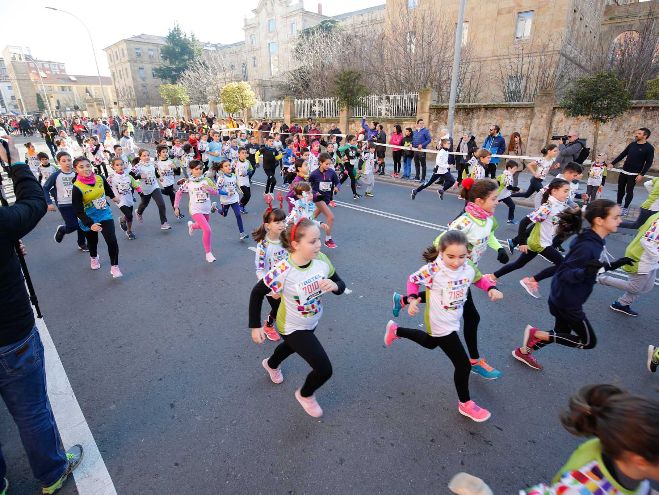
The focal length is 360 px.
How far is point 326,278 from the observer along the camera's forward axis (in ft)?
10.1

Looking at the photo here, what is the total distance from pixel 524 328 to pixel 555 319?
0.50 metres

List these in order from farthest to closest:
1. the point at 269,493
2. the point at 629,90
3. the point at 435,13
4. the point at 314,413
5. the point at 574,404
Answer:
the point at 435,13 > the point at 629,90 > the point at 314,413 > the point at 269,493 > the point at 574,404

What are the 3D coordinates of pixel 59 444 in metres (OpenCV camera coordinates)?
(-1.98, 1.44, 2.69)

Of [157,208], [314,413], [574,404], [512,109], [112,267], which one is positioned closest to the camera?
[574,404]

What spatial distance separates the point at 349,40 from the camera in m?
24.0

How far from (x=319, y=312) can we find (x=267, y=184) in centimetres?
815

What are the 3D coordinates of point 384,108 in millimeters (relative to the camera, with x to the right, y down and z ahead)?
(2914, -7336, 19152)

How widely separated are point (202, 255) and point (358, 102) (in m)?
15.3

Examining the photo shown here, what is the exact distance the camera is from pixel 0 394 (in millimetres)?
2298

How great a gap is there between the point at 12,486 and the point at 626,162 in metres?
12.1

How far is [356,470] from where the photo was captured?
2.71 meters

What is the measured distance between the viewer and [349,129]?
20.3m

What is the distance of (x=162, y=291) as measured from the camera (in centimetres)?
565

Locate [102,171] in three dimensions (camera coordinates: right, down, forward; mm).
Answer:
(-8962, -2985, 14461)

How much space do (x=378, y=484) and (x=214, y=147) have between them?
11.7 m

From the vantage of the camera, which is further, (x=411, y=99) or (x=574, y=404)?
(x=411, y=99)

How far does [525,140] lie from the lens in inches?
591

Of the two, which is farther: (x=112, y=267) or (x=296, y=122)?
(x=296, y=122)

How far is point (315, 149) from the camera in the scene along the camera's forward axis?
10655mm

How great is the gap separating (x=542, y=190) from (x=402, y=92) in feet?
54.7

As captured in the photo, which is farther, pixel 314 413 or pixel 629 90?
pixel 629 90

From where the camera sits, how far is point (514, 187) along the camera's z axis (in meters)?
7.94
